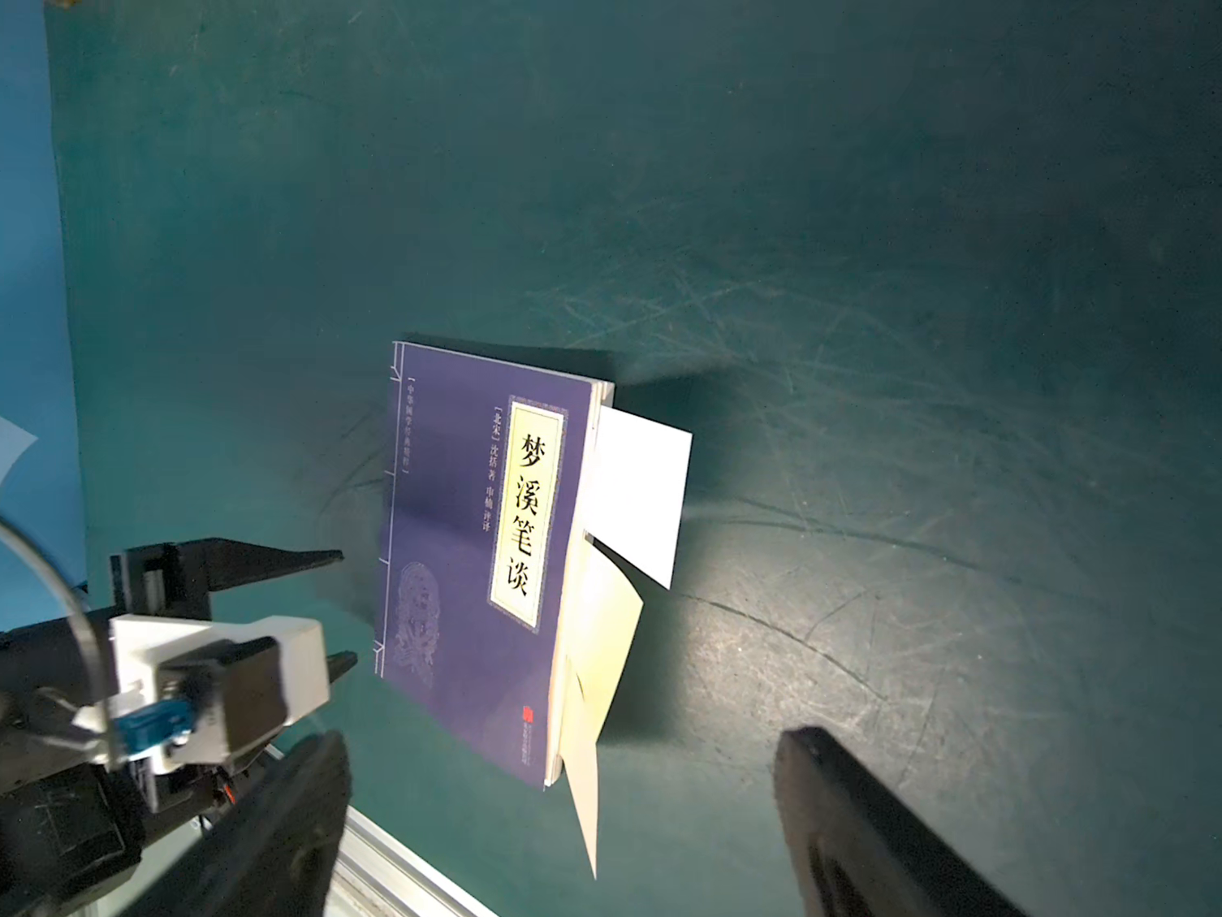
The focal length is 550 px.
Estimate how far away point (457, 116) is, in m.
0.26
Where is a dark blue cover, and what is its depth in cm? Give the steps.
Pixel: (460, 655)
Opposite edges: (448, 728), (494, 361)
Span in the image = √((494 − 448)² + (728 − 361)²) = 370 px
Physical span ≈ 18.2 cm
Distance = focal length × physical span ÷ span in the image = 550 × 18.2 ÷ 370 = 27.1 cm
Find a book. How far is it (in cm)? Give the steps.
Pixel: (509, 611)
Opposite edges: (475, 750), (549, 370)
Span in the image = √((549 − 475)² + (750 − 370)²) = 387 px
Physical span ≈ 18.6 cm
Distance = focal length × physical span ÷ span in the image = 550 × 18.6 ÷ 387 = 26.4 cm
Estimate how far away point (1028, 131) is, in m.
0.16
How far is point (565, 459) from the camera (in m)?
0.23
